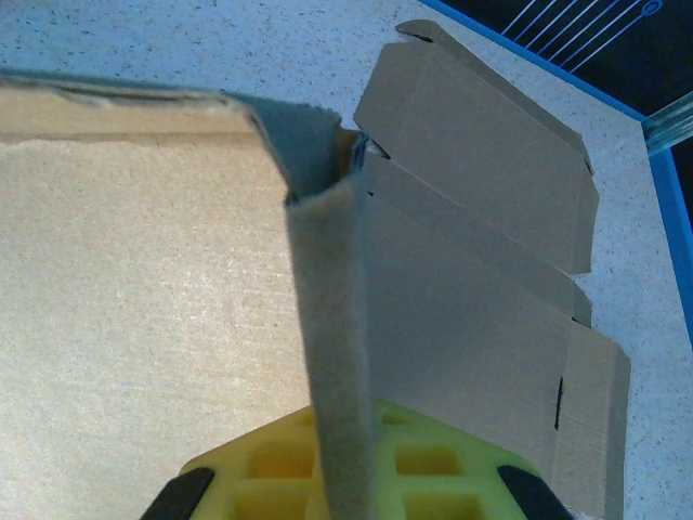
Q1. Given 0.2 metres, is the spot at (481, 179) nearer the camera than that? (Y/N)
A1. N

Q2. How far away does the spot at (391, 261) sit from the point where this was shot?
A2. about 0.292 metres

Q3. Which is further off, the spot at (188, 433) or the spot at (494, 103)?
A3. the spot at (494, 103)

